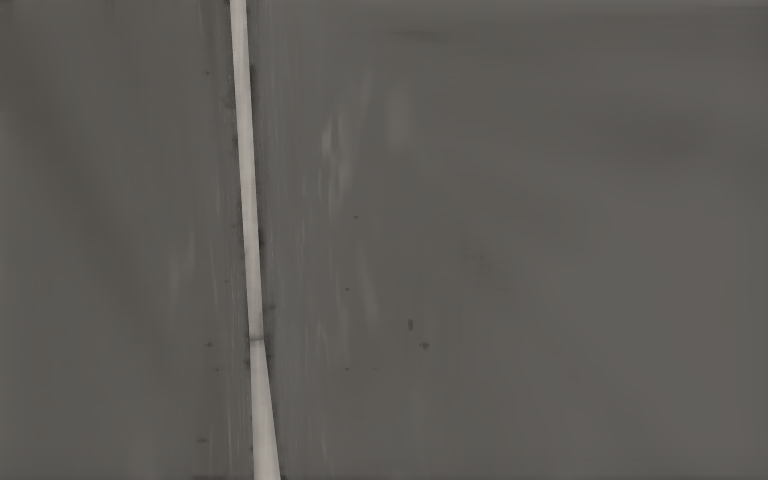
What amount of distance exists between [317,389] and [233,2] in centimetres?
208.9

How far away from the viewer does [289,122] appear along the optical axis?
1.495 ft

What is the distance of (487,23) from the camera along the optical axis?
87 mm

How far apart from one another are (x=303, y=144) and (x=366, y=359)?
22.2 cm

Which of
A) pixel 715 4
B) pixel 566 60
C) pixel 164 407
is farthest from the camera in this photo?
pixel 164 407

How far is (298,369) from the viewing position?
51.0cm

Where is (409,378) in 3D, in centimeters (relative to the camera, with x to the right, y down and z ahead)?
(0.9, 4.7, 14.3)

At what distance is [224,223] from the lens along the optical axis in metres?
0.40

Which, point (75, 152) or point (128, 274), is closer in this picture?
point (75, 152)

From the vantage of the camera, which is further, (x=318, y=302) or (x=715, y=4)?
(x=318, y=302)

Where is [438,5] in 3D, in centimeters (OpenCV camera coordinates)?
(1.4, -6.0, 10.7)

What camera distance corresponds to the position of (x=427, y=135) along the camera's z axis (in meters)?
0.12

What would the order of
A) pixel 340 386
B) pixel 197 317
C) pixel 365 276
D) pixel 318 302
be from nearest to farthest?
pixel 197 317, pixel 365 276, pixel 340 386, pixel 318 302

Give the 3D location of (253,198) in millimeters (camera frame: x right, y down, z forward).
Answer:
(-645, -205, 2077)

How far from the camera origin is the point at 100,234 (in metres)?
0.06

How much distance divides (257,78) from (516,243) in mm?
1249

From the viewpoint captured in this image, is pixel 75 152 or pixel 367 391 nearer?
pixel 75 152

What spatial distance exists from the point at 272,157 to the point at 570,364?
742mm

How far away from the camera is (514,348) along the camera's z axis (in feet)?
0.28

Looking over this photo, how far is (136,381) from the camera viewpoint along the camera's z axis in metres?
0.08

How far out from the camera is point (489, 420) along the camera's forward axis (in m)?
0.10

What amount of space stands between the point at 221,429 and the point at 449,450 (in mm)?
177
